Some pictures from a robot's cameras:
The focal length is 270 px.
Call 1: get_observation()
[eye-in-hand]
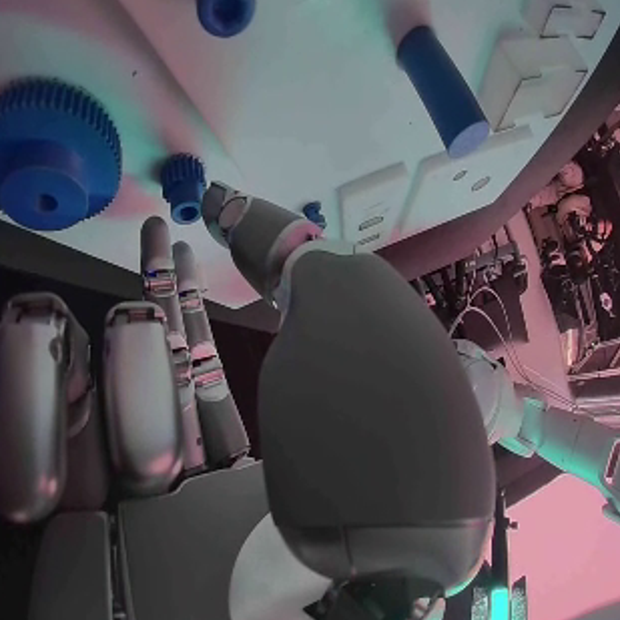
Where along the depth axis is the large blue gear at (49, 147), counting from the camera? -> 2.2 inches, roughly.
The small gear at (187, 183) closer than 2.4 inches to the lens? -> no
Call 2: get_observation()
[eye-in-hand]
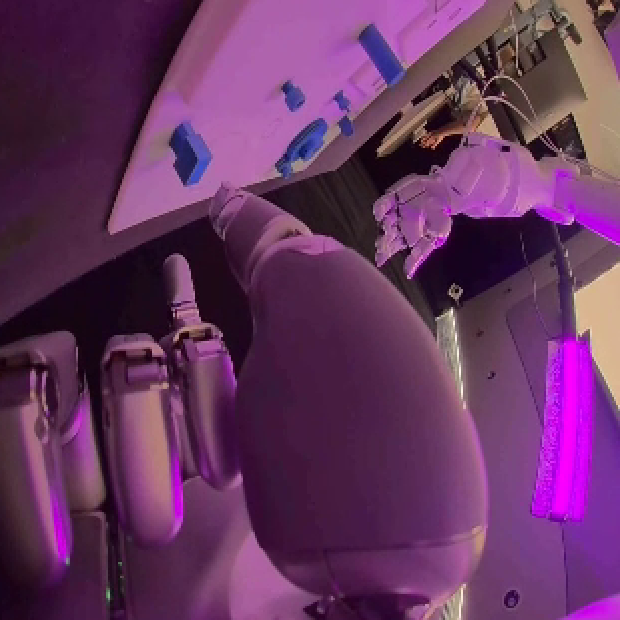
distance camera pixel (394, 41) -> 8.6 inches from the camera.
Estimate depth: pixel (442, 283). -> Roughly 117.8 inches from the viewpoint.
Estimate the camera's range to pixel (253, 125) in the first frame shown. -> Close to 4.2 inches.
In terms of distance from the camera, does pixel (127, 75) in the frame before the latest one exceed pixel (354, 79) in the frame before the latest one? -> no
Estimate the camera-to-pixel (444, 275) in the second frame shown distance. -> It's about 115.5 inches away.
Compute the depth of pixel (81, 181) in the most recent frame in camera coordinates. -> About 4.4 inches.
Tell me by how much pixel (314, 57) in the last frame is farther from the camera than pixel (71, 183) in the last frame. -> Estimated 1.9 inches.
